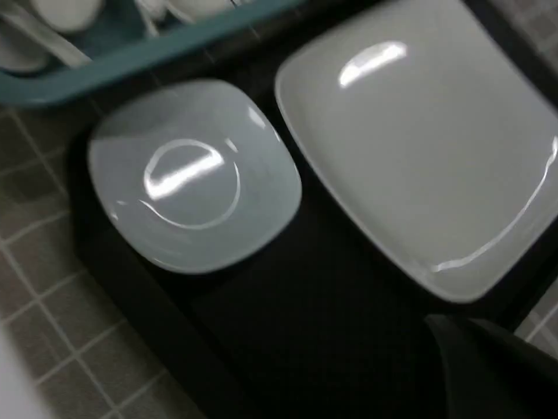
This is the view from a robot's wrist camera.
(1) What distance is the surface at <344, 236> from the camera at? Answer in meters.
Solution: About 0.362 m.
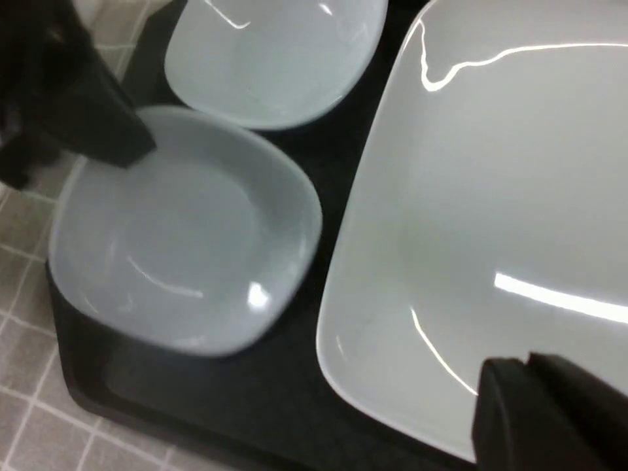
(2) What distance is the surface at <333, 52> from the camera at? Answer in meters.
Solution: About 0.364 m.
